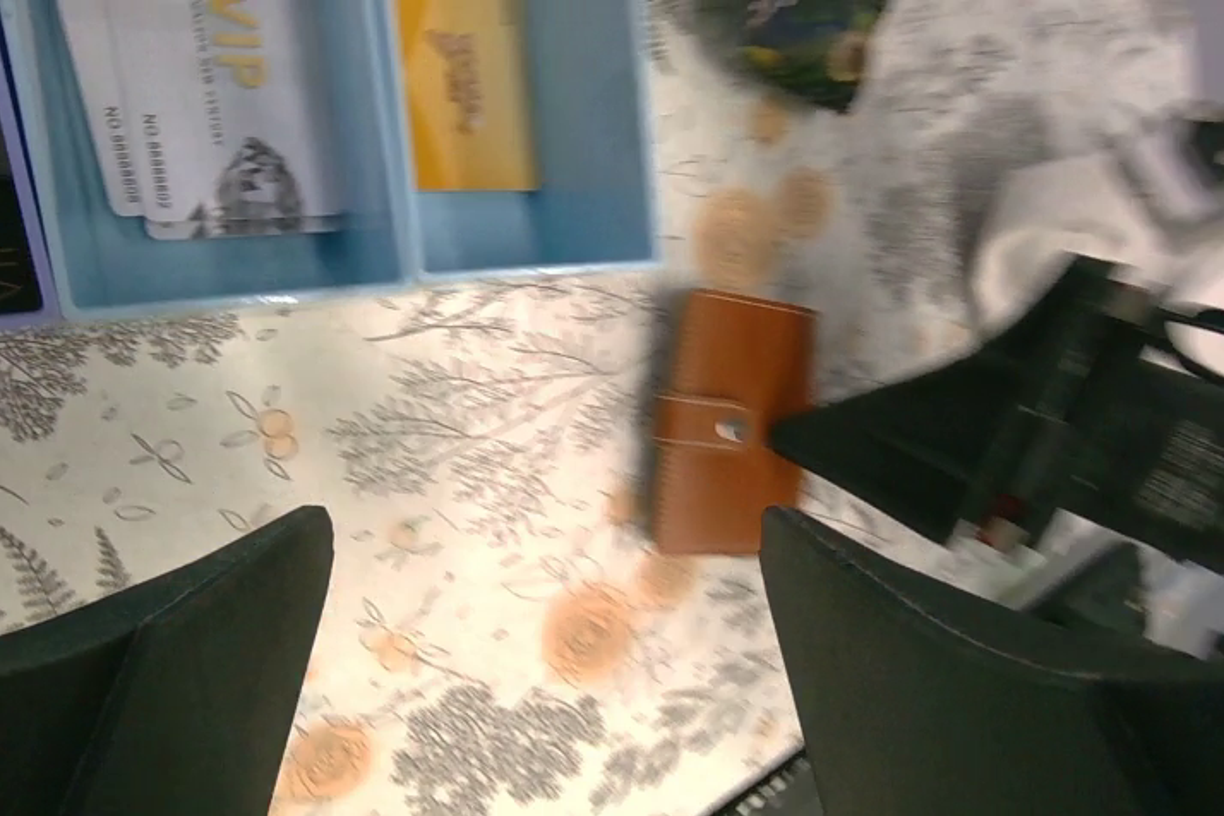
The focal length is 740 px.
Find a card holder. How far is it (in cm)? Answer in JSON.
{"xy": [739, 384], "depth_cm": 29.0}
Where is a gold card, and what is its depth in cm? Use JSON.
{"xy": [462, 35], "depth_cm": 24.0}
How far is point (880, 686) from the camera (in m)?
0.10
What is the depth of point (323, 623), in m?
0.25
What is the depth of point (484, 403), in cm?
26.7
